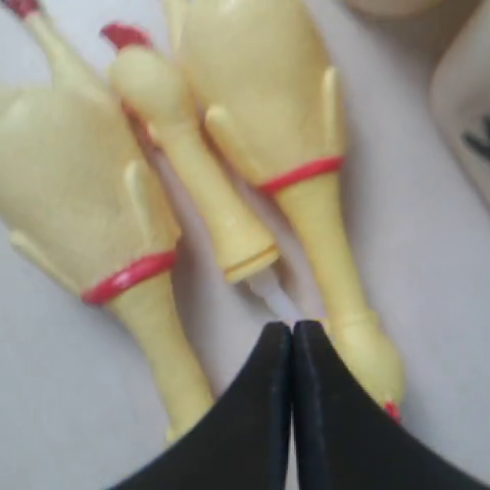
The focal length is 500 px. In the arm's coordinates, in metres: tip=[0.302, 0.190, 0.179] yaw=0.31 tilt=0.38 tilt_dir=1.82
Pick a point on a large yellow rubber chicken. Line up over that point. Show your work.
Large yellow rubber chicken: pixel (56, 162)
Spot straight below the gripper: (277, 286)
Offset right in the image ≈ -0.106 m
Offset up in the image ≈ 0.062 m
Image right, in the arm's axes = (cos(yaw), sin(yaw)) = (cos(0.31), sin(0.31)) = (0.952, 0.305)
Image up, in the arm's axes = (-sin(yaw), cos(yaw)) = (-0.305, 0.952)
Move = offset right · image right + offset up · image up = -0.106 · (0.952, 0.305) + 0.062 · (-0.305, 0.952) = (-0.120, 0.027) m
Target = tip + move = (0.302, 0.190) + (-0.120, 0.027) = (0.182, 0.217) m
Length of the move = √((-0.120)² + 0.027²) = 0.123 m
Lined up before the move (within 0.02 m)? 0.123 ≥ 0.02, so no
